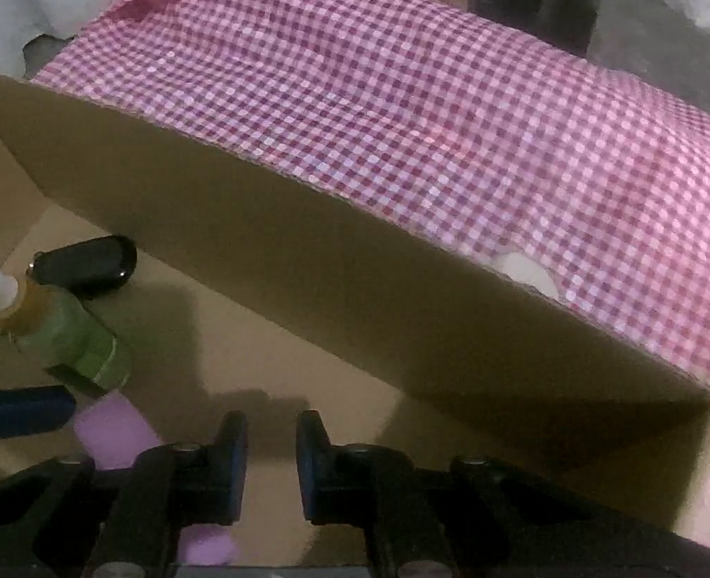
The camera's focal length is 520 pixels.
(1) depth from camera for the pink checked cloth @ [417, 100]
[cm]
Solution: 26.7 cm.
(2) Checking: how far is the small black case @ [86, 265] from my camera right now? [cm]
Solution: 22.1 cm.
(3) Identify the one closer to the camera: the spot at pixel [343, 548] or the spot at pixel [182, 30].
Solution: The spot at pixel [343, 548].
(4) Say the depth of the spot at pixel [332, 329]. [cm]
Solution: 18.7 cm.
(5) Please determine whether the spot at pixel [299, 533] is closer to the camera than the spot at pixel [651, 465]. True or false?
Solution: False.
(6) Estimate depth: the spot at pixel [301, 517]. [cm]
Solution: 18.7 cm.
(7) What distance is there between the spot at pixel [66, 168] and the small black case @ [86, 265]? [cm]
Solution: 4.9 cm.
